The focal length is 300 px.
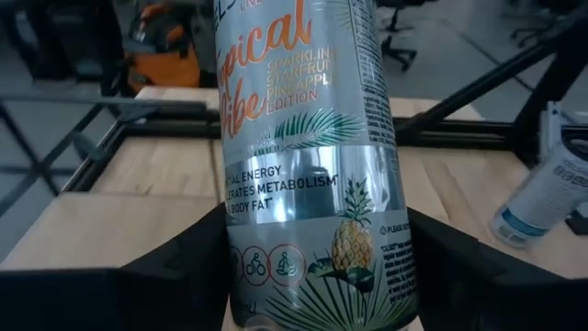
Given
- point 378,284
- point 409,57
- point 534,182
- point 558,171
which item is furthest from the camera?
point 409,57

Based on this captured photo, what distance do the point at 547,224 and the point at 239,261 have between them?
1.390 feet

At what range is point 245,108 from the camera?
8.2 cm

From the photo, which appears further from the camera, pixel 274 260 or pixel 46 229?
pixel 46 229

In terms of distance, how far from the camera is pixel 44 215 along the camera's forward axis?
0.338m

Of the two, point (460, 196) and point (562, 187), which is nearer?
point (562, 187)

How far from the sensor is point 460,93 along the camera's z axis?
48.3 centimetres

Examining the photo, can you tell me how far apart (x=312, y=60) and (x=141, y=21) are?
2.301 m

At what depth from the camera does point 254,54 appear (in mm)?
82

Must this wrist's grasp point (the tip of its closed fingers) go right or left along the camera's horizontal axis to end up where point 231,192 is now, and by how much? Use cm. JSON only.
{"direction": "left", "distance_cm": 2.8}

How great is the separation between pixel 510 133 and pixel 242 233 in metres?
0.635

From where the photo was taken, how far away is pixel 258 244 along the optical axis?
75 millimetres

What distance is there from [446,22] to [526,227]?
4552 millimetres

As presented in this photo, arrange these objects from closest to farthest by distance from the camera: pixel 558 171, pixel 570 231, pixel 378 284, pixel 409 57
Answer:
pixel 378 284 → pixel 558 171 → pixel 570 231 → pixel 409 57

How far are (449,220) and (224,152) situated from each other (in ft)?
1.385

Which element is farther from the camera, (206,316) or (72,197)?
(72,197)

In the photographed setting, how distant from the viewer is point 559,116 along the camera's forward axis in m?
0.480

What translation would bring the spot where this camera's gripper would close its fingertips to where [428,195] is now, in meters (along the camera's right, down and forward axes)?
(0.196, 0.023, 0.350)

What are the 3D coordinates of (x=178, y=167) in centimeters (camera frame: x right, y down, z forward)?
(-18.7, -0.1, 47.5)

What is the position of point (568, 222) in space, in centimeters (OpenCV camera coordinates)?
(40.3, 8.1, 43.5)

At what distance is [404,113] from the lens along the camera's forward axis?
628 mm

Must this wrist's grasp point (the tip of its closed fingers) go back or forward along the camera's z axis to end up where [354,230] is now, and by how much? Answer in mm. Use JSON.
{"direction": "back", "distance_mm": 39}

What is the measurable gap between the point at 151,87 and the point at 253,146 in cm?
68.3

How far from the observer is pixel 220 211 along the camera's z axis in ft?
0.312

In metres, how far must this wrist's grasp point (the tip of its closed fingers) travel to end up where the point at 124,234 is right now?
0.299

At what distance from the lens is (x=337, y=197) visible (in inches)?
2.83

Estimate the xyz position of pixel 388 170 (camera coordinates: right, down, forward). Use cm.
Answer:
(2.5, 0.1, 8.0)
